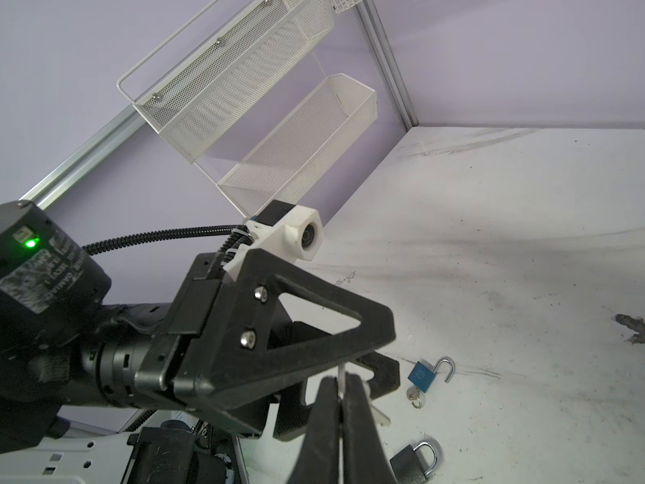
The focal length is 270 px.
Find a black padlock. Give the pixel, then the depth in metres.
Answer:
[410, 462], 0.287 metres

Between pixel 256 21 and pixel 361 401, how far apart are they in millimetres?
593

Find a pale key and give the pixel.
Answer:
(377, 418)

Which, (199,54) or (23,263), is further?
(199,54)

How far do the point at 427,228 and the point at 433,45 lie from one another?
14.36 inches

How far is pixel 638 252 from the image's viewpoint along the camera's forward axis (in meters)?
0.278

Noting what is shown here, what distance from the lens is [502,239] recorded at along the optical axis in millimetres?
379

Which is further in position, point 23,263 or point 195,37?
point 195,37

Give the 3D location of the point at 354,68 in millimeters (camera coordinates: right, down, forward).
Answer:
(78, -387, 631)

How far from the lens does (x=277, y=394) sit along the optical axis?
17.0 centimetres

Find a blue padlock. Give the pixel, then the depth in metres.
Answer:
[422, 376], 0.328 metres

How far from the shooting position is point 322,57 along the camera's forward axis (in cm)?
58.7

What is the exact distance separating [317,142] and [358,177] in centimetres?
17.2

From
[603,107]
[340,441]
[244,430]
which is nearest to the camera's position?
[340,441]

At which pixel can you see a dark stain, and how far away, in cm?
(636, 325), 24.9 cm

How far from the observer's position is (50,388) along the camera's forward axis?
14.8 centimetres

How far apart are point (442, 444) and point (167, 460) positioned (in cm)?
31.1

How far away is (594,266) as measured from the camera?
29.5cm

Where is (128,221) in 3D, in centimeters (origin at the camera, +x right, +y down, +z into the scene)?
(-35.0, -3.5, 51.3)

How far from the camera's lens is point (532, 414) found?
0.258m

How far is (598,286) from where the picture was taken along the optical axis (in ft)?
0.929
